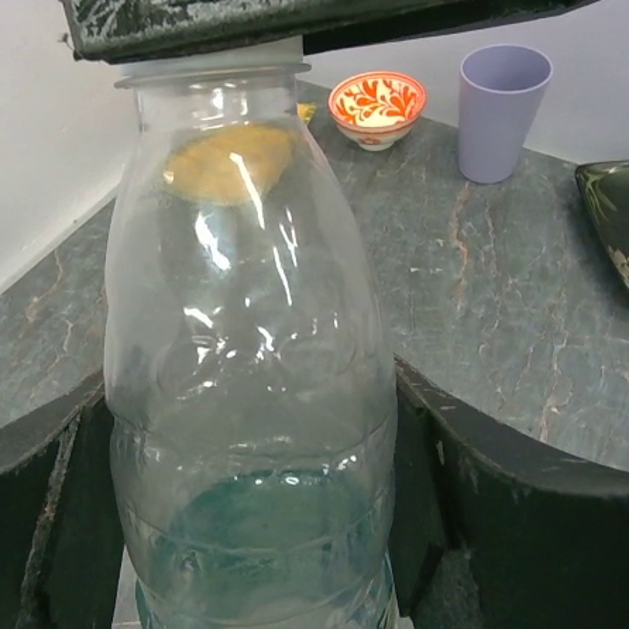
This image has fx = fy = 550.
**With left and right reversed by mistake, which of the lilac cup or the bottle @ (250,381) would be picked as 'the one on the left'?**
the lilac cup

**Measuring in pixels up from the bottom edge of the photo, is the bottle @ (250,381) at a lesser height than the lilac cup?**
yes

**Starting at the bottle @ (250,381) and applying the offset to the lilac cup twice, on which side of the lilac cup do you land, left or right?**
right

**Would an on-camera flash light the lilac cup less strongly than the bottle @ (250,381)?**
yes

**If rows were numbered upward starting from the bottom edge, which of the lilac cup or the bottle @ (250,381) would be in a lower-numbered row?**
the bottle

